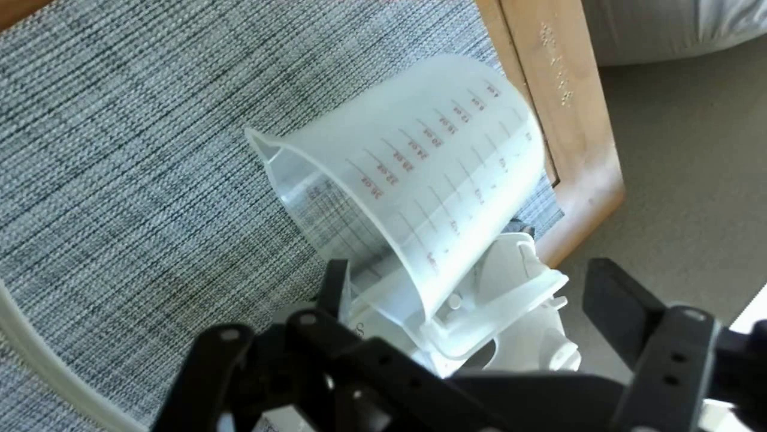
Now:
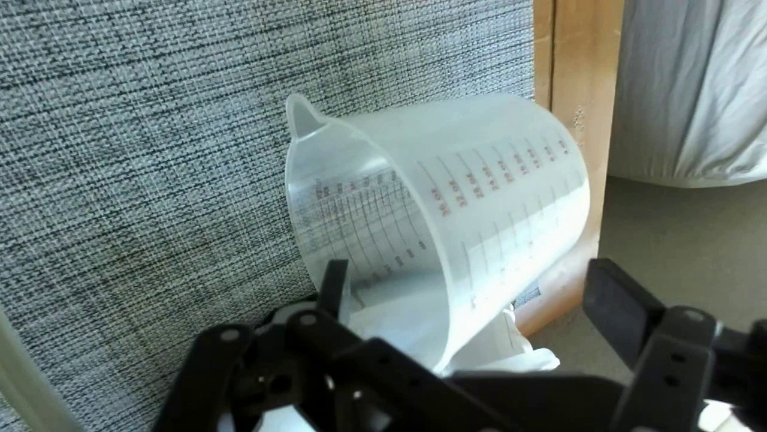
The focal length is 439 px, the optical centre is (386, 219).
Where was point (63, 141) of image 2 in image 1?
[97, 223]
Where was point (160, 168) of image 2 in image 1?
[175, 218]
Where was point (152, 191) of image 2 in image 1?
[175, 237]
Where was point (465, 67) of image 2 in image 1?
[407, 36]
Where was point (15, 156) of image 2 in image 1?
[69, 244]
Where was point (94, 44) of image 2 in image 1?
[90, 143]
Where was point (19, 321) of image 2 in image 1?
[119, 361]
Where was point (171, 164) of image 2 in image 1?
[182, 212]
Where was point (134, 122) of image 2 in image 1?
[141, 190]
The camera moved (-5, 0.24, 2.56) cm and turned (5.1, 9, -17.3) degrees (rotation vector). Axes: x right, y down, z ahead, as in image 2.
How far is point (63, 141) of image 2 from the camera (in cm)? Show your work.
In image 1: (97, 223)
Lens distortion: small
With the camera's turn undone = (97, 223) rotated by (-5.1, -9, 17.3) degrees = (-4, 156)
Parallax in x = -4 − 63 = -67 px
Pixels from centre = -4 − 386 = -390 px
Depth = (focal length × move right − pixels from centre × move ahead) ÷ parallax = (439 × (-5) − (-390) × 2.56) ÷ (-67) = (-2195 − (-998.4)) ÷ (-67) = -1196.6 ÷ (-67) = 17.9 cm
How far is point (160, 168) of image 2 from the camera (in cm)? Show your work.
In image 1: (175, 218)
Lens distortion: small
With the camera's turn undone = (175, 218) rotated by (-5.1, -9, 17.3) degrees = (89, 179)
Parallax in x = 89 − 160 = -71 px
Pixels from centre = 89 − 386 = -297 px
Depth = (focal length × move right − pixels from centre × move ahead) ÷ parallax = (439 × (-5) − (-297) × 2.56) ÷ (-71) = (-2195 − (-760.32)) ÷ (-71) = -1434.68 ÷ (-71) = 20.2 cm
